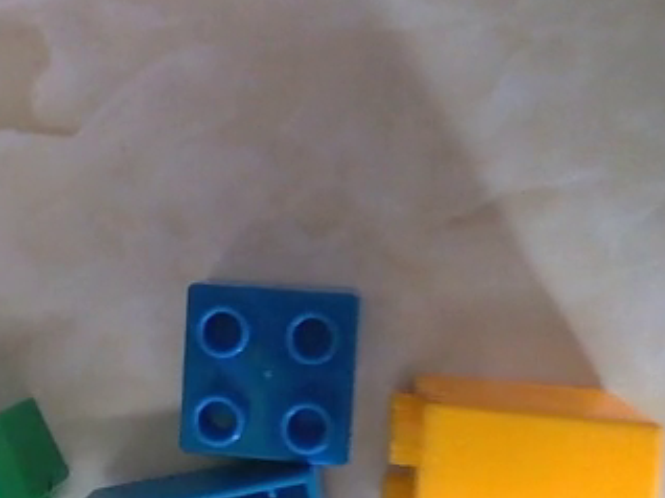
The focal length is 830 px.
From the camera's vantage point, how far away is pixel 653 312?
0.166 m

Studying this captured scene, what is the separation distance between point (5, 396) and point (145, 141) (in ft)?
0.206

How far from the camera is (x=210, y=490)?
147mm

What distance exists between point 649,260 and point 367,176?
5.8 cm

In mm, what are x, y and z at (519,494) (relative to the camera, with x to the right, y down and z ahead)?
(30, 40, 136)

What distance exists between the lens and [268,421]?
0.149 meters

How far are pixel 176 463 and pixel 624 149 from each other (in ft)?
0.362

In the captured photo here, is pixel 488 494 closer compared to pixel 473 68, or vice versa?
pixel 488 494

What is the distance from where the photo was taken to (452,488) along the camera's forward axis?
0.136m

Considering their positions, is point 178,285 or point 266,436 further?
point 178,285

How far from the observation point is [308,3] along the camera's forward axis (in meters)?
0.168

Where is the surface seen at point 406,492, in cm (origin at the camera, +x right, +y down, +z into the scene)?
(1.3, 4.4, 14.7)

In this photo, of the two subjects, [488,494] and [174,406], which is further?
[174,406]

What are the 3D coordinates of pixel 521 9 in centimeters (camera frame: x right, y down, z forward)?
(3.7, -4.7, 16.6)

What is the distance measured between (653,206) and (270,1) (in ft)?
0.282

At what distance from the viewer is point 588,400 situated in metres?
0.153

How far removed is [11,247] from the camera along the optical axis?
171 millimetres

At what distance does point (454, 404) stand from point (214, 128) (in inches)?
2.91

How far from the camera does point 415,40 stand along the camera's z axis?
0.548ft

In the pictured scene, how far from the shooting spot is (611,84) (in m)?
0.166
